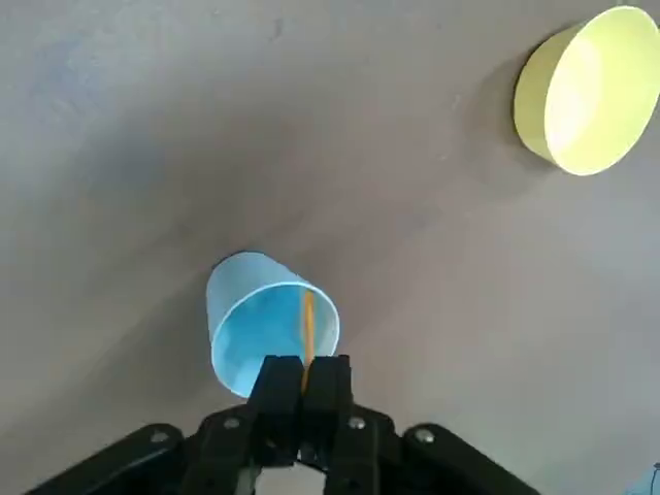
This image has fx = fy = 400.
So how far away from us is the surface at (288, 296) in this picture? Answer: 296 mm
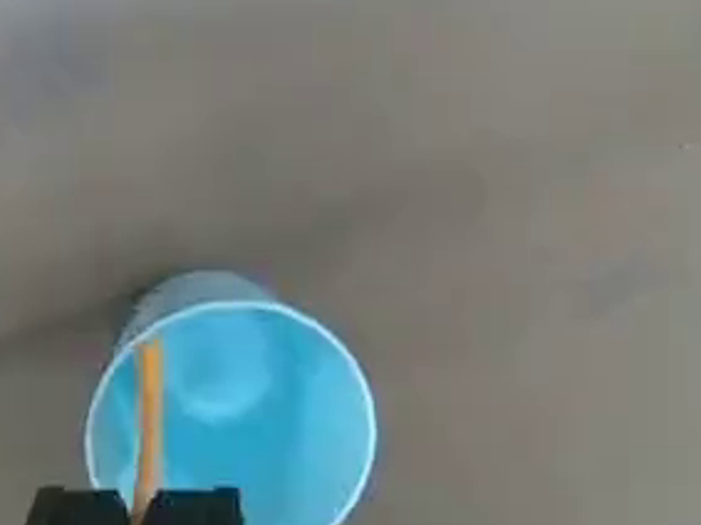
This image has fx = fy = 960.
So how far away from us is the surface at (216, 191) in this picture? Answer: 313 mm
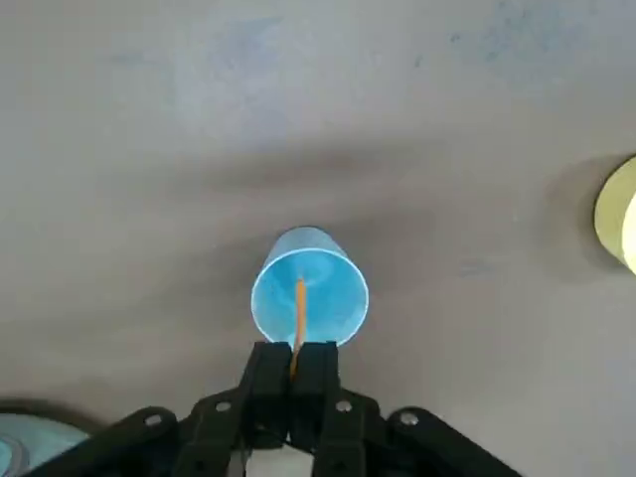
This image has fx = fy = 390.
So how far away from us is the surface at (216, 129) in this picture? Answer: 286 mm
